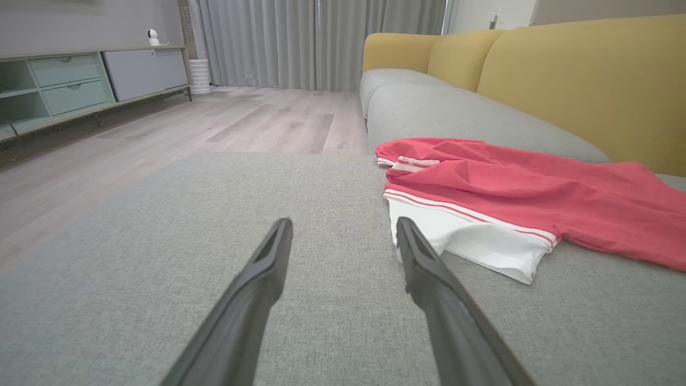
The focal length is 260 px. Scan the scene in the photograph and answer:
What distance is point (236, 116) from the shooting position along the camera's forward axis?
6.879 feet

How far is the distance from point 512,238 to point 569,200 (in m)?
0.125

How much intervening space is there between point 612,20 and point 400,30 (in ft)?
9.215

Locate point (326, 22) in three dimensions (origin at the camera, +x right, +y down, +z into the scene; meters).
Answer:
(-0.198, -2.193, 3.086)

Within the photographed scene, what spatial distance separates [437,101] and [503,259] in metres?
0.895

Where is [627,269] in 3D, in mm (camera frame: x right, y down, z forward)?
(245, 55, 213)

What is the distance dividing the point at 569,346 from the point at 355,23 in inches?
145.48

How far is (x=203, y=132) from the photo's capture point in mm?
1714

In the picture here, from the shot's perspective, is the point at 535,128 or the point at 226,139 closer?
the point at 535,128

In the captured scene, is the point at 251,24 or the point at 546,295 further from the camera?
the point at 251,24

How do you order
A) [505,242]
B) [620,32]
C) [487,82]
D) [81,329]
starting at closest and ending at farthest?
1. [81,329]
2. [505,242]
3. [620,32]
4. [487,82]

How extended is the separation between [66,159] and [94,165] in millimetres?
219

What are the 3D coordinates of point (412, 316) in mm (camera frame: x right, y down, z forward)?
(47, 76, 178)

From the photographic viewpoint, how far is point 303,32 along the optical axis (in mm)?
3145

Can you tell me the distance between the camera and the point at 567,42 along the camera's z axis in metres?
0.848

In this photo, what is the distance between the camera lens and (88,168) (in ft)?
3.918

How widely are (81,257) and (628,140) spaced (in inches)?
41.70

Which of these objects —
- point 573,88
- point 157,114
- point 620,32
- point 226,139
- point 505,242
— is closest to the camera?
point 505,242

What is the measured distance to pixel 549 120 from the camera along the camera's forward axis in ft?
2.978

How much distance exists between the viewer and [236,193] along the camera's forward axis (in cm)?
31.1

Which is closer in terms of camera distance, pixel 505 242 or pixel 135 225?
pixel 505 242

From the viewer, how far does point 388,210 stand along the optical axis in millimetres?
278

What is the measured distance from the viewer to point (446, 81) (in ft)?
6.300
